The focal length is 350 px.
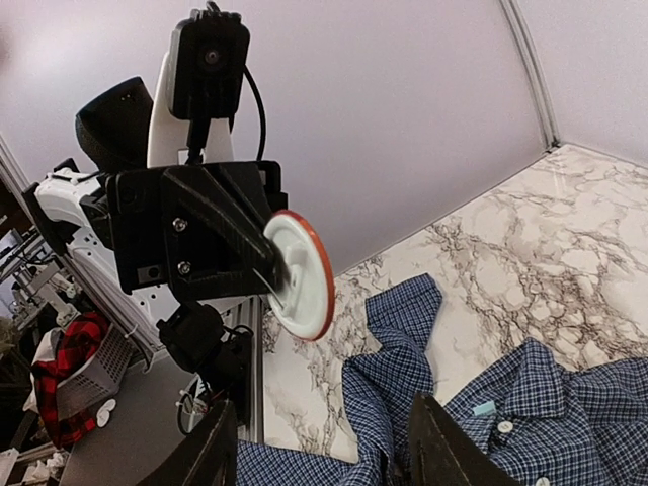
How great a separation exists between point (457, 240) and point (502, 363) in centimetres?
26.2

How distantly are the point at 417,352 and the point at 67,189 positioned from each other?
42.9 centimetres

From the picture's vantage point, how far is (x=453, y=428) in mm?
73

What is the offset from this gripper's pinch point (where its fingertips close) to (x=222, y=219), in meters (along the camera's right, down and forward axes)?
(-0.036, -0.060, 0.033)

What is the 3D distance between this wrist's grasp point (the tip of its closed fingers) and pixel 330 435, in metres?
0.301

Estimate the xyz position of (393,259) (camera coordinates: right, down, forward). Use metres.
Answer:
(0.129, 0.031, 0.573)

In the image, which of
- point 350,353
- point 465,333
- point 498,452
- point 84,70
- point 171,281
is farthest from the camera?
point 84,70

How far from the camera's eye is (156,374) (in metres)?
0.632

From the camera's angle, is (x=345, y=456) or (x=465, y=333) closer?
(x=345, y=456)

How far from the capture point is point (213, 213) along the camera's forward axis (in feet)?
0.428

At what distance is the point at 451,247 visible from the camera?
0.518 m

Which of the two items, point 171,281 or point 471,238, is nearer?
point 171,281

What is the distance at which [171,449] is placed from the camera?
1.415ft

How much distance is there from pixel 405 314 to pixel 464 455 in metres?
0.380

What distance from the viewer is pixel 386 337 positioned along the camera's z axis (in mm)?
390

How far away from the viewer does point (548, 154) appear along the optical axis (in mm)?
602

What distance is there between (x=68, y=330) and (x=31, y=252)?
0.741 feet

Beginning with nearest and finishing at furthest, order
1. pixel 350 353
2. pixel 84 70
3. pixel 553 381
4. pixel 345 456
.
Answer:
pixel 553 381 → pixel 345 456 → pixel 350 353 → pixel 84 70

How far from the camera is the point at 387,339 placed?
15.19 inches

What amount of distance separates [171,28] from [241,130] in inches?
8.72

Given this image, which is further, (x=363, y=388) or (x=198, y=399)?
(x=198, y=399)

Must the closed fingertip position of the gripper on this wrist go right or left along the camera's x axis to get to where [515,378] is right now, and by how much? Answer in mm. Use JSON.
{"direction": "right", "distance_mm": 170}

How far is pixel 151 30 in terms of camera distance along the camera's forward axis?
473 millimetres

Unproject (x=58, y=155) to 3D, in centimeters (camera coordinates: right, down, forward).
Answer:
(-49.1, -16.4, 52.8)

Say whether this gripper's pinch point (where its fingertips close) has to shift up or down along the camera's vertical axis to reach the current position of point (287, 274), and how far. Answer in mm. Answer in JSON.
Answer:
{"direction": "up", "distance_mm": 41}

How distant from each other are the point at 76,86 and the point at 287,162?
1.390 ft

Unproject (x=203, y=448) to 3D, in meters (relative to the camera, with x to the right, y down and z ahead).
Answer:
(-0.026, 0.047, 0.067)
